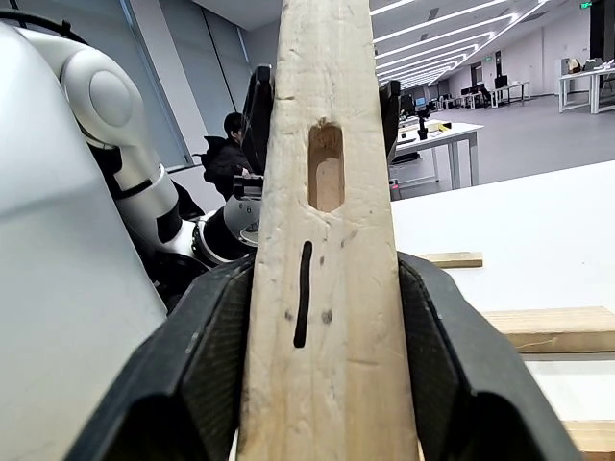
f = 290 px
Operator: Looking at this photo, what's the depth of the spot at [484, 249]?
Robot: I'd estimate 42.4 centimeters.
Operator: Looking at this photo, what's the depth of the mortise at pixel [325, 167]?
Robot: I'd estimate 9.8 centimeters.
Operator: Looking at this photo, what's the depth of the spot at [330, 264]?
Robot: I'd estimate 8.0 centimeters.
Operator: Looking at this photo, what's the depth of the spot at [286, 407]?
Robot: I'd estimate 6.7 centimeters.
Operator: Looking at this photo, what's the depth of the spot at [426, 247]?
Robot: I'd estimate 48.0 centimeters.
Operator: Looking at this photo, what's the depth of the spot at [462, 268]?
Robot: I'd estimate 39.3 centimeters.
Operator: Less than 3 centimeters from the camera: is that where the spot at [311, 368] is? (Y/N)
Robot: N
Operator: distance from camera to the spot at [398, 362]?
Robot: I'd estimate 7.0 centimeters.
